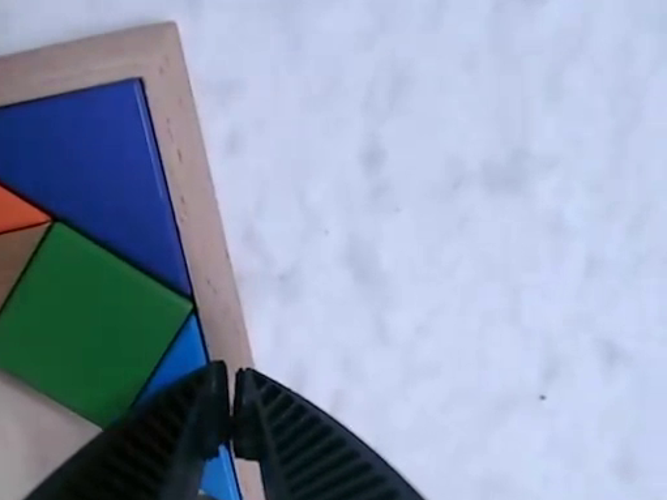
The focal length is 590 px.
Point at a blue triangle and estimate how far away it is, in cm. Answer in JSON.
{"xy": [76, 154], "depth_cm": 13.2}
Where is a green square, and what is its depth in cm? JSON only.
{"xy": [85, 325], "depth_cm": 13.7}
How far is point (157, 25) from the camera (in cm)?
13.3
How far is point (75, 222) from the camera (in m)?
0.134
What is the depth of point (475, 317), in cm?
14.9
